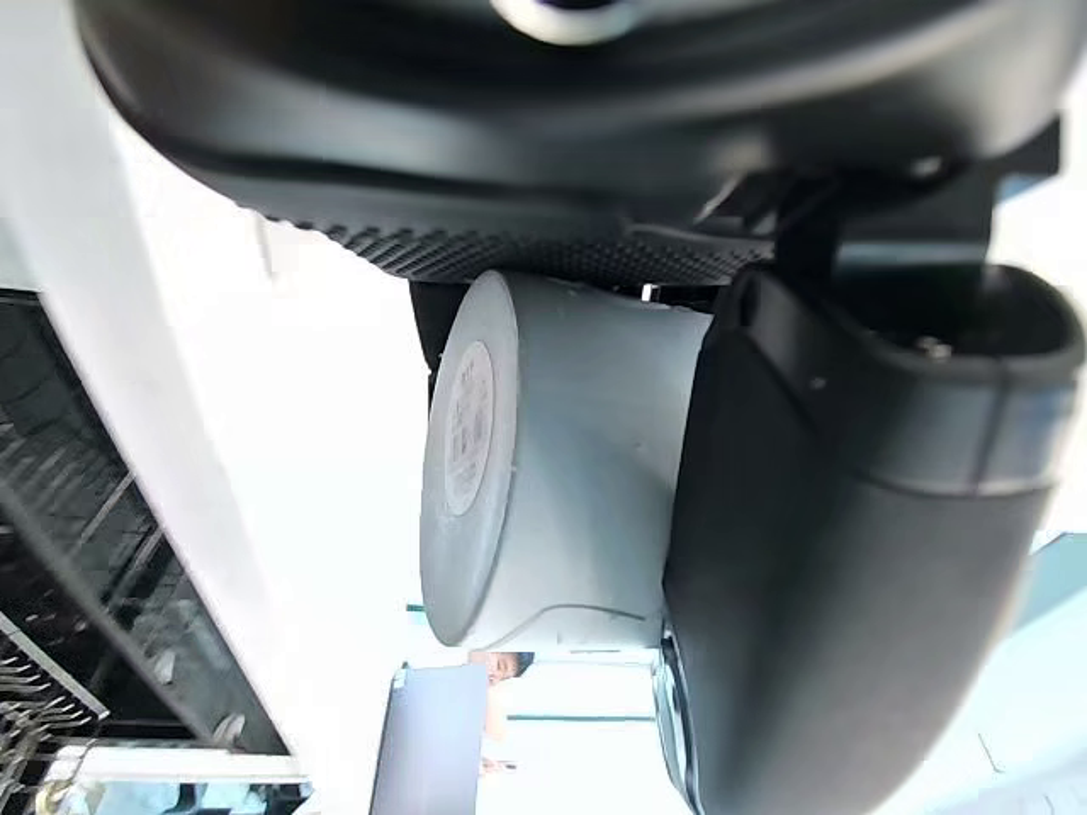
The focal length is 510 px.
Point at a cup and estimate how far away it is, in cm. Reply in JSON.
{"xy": [561, 476], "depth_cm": 7.2}
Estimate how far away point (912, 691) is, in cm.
5.2
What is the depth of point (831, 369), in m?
0.04
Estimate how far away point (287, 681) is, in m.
0.40
